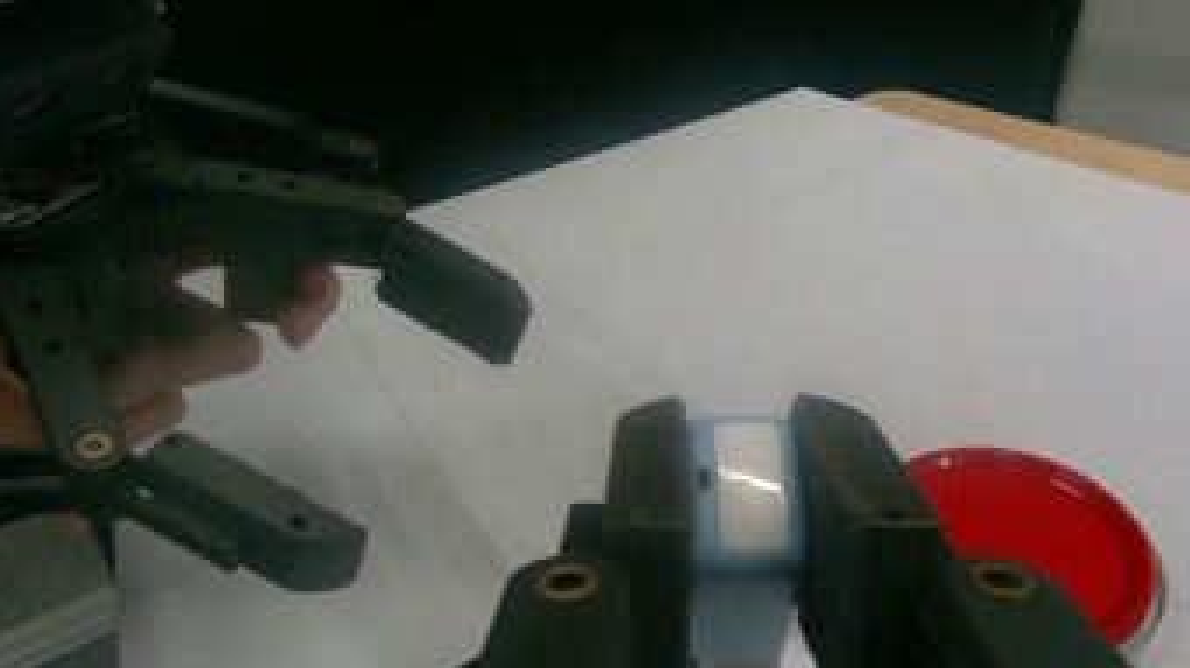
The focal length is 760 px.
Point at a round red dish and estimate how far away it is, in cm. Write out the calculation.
Position in the image: (1023, 512)
Endpoints: (921, 455), (1159, 594)
Size in the image = √((1159 − 921)² + (594 − 455)²) = 276 px
Actual size ≈ 7.2 cm
Distance = focal length × actual size ÷ size in the image = 760 × 7.2 ÷ 276 = 19.8 cm
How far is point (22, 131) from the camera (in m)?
0.140
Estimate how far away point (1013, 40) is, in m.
1.155
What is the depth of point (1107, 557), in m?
0.202
